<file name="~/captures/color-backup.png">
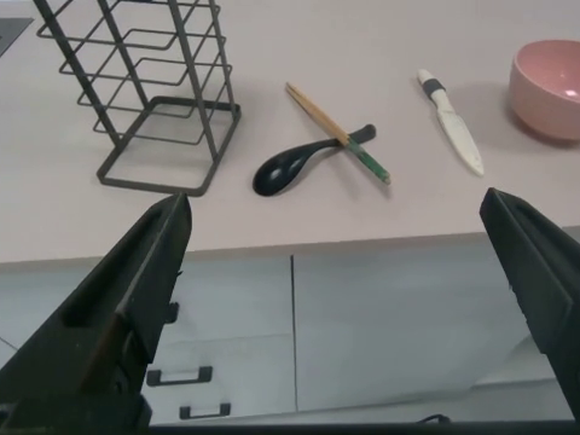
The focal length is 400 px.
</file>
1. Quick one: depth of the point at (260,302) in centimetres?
49.9cm
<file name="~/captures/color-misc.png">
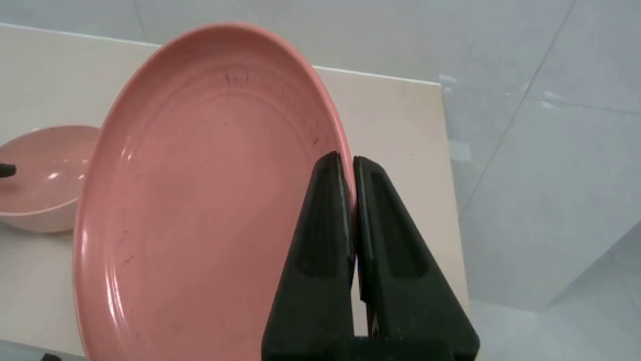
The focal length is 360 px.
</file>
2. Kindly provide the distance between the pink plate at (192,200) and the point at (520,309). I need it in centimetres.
140.9cm
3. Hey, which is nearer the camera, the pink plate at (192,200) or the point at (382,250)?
the point at (382,250)
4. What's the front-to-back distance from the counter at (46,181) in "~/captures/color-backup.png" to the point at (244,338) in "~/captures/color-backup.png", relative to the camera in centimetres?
16.1cm
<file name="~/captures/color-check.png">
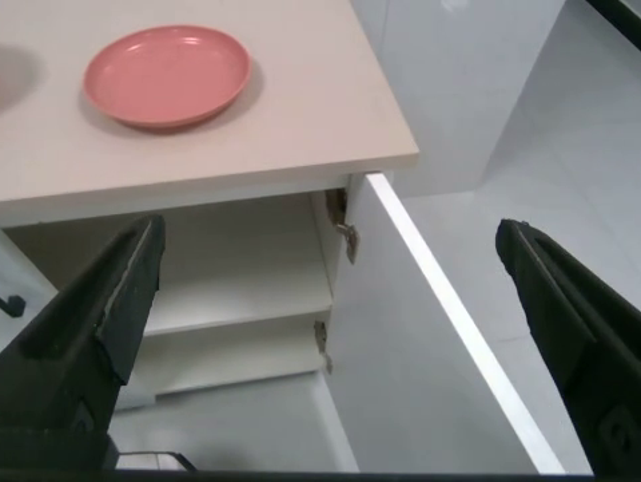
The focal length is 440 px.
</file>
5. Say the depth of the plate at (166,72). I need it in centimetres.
48.4cm
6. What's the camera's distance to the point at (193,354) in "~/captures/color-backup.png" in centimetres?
63.4cm
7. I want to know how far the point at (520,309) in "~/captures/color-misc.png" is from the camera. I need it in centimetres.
127.4cm
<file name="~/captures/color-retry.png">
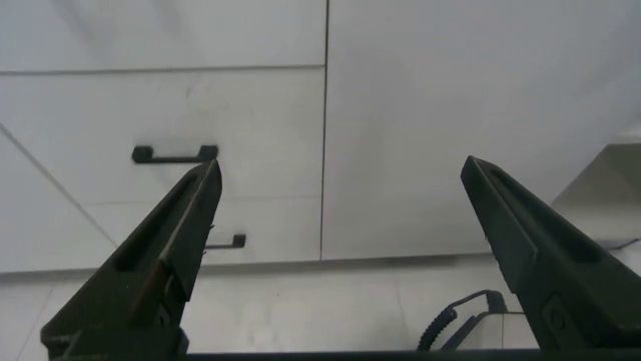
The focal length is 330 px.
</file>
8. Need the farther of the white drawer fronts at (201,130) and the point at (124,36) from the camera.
the white drawer fronts at (201,130)
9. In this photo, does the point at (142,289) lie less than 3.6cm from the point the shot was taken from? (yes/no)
no
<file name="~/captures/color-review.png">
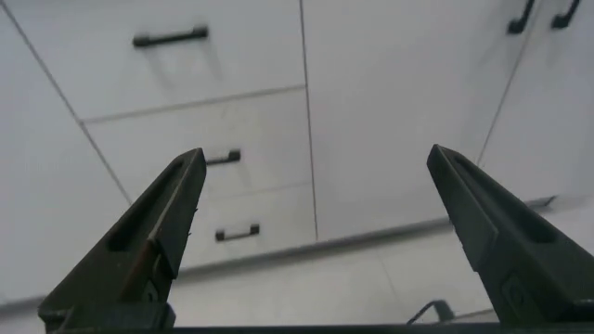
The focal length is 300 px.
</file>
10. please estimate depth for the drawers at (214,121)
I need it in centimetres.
54.3cm
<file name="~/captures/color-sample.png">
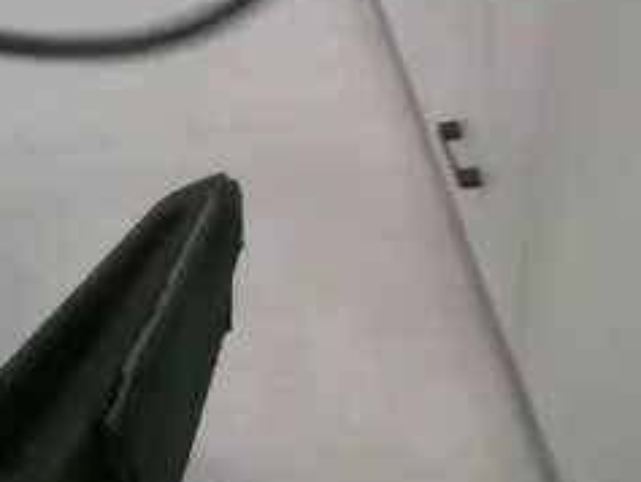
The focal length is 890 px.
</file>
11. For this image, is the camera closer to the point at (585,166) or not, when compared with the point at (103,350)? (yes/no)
no
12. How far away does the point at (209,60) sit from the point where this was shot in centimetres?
147.9cm
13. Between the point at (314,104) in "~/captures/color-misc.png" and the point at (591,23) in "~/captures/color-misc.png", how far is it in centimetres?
68.8cm
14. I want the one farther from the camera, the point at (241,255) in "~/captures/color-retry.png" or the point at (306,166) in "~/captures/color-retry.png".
the point at (241,255) in "~/captures/color-retry.png"
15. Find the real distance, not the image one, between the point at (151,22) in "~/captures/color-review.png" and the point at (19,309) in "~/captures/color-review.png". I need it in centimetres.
86.5cm
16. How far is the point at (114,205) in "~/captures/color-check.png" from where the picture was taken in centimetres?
41.8cm
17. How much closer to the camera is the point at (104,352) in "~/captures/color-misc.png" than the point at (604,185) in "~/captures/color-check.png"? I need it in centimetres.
132.8cm
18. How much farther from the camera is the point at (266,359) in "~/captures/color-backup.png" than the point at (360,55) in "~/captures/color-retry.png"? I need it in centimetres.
33.2cm
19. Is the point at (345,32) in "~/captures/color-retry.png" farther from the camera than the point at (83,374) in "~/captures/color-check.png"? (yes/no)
yes
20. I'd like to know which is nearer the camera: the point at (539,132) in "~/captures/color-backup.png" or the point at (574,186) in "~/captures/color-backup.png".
the point at (574,186) in "~/captures/color-backup.png"
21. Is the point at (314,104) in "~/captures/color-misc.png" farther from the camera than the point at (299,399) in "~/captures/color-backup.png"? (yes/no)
no
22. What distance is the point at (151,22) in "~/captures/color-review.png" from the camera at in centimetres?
42.7cm
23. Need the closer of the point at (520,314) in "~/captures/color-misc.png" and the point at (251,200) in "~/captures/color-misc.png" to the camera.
the point at (251,200) in "~/captures/color-misc.png"
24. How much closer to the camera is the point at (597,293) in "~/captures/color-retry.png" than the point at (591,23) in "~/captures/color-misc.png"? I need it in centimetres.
52.3cm
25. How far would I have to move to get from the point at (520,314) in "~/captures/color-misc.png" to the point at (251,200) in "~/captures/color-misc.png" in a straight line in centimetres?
141.2cm
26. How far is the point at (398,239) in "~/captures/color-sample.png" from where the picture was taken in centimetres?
110.9cm
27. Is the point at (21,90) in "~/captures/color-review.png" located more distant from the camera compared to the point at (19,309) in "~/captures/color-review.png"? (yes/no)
no
